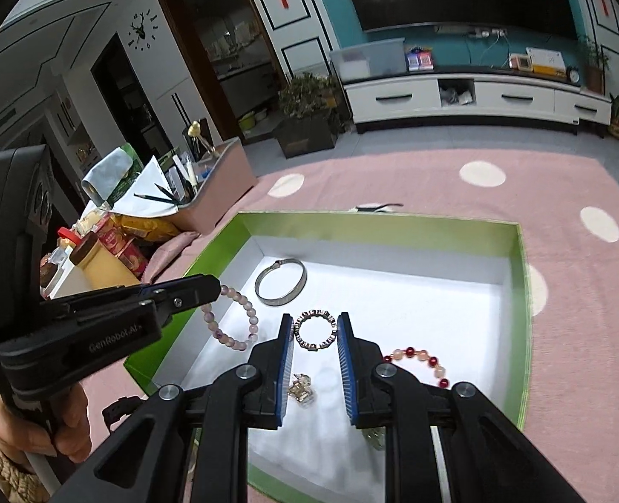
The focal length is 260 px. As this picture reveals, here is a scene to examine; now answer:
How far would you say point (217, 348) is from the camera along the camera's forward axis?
0.248 metres

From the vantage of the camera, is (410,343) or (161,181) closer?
(410,343)

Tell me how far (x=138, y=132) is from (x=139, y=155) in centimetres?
37.9

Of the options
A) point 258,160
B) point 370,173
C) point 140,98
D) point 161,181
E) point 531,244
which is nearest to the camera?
point 531,244

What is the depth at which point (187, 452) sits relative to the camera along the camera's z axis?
0.181ft

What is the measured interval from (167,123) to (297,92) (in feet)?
5.950

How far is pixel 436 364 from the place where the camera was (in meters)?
0.167

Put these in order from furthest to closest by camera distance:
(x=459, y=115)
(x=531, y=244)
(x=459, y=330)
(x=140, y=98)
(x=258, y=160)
(x=140, y=98)
(x=258, y=160)
(x=459, y=115)
(x=531, y=244)
(x=459, y=330)

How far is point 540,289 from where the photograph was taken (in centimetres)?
16.9

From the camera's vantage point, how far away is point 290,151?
5.668 feet

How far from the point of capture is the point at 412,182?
343 millimetres

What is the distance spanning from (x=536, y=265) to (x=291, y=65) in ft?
6.978

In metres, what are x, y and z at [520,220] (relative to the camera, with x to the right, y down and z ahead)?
(0.243, -0.036, 0.229)

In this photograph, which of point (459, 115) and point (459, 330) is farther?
point (459, 115)

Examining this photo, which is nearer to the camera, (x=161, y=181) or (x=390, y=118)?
(x=161, y=181)

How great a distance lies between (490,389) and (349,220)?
179 mm

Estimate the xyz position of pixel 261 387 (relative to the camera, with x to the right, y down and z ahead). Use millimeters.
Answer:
(-16, 44, 76)

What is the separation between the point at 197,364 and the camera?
0.239 m

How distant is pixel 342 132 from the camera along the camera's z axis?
179.7 cm

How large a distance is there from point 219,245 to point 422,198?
253 millimetres

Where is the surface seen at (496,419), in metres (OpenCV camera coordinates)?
(0.053, 0.048, 0.049)

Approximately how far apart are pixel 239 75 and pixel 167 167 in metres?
2.976

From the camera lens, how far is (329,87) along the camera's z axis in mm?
1599
